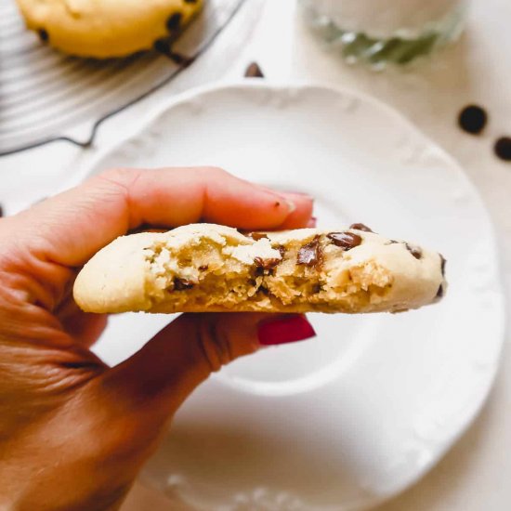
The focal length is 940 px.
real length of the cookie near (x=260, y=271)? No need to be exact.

3 in

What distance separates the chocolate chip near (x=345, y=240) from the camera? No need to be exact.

8 in

